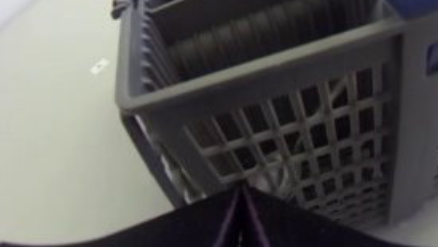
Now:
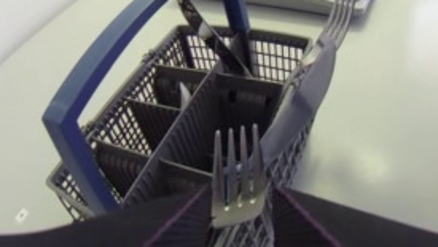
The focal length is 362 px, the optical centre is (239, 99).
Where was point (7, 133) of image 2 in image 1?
out of view
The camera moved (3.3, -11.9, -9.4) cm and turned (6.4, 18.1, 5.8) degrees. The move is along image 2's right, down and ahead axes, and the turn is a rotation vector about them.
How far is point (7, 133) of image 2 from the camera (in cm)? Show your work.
Match in image 1: out of view, so can't triangulate
Depth ≈ 47.8 cm
